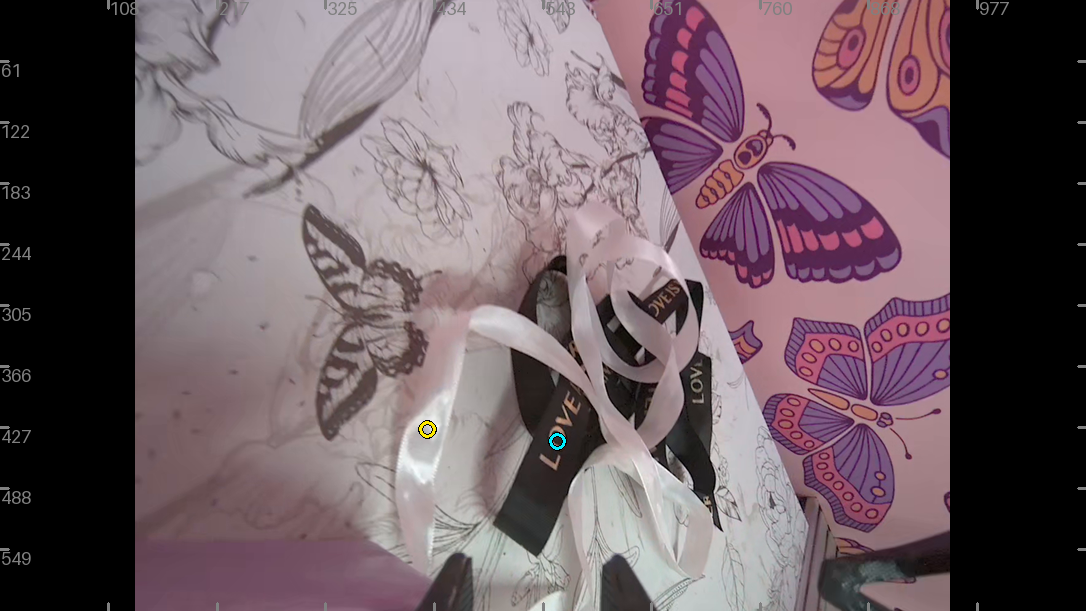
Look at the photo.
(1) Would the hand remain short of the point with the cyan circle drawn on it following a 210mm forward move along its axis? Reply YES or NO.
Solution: NO
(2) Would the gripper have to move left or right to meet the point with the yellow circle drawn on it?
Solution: The point with the yellow circle drawn on it? left.
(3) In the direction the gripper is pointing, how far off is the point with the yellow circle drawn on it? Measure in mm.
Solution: Approx. 84mm.
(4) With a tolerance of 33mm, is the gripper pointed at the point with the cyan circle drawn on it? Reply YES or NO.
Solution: NO
